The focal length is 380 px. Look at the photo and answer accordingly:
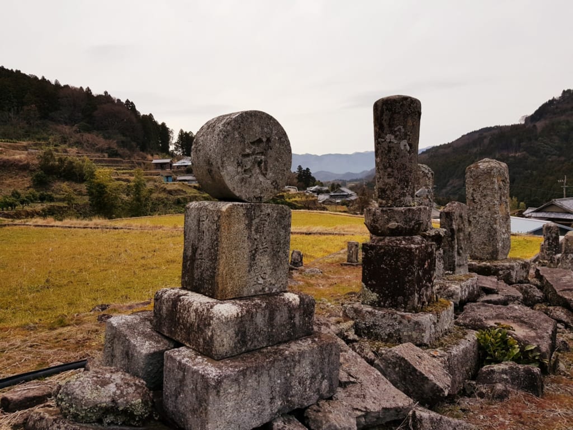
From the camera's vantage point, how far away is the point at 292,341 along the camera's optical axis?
3.52 meters

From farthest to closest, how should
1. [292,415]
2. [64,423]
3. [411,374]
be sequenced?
[411,374]
[292,415]
[64,423]

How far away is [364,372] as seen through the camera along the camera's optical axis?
3.93 m

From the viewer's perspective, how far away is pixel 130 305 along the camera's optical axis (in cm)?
930

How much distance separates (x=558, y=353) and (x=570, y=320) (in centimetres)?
160

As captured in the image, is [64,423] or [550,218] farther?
[550,218]

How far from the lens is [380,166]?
550cm

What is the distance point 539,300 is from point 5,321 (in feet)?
38.2

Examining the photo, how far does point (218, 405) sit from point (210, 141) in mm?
2201

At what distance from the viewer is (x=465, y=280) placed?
7254mm

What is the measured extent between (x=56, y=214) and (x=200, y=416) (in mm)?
59786

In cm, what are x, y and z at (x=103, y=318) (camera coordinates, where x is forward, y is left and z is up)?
(801, 389, -220)

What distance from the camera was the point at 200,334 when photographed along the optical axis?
10.3 ft

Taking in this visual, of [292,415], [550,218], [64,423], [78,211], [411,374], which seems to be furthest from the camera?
[78,211]

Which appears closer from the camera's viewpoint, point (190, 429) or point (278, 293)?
point (190, 429)

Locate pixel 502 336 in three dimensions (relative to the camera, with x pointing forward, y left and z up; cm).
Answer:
(517, -296, -166)

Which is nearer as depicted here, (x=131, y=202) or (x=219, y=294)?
(x=219, y=294)

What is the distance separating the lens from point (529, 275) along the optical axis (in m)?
11.0

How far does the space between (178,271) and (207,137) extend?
11.5 metres

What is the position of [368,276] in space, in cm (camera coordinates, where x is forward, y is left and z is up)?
(530, -115, -87)

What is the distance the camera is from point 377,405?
3.47 metres

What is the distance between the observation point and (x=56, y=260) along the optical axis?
16.6 meters

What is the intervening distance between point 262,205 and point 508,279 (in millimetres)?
8153
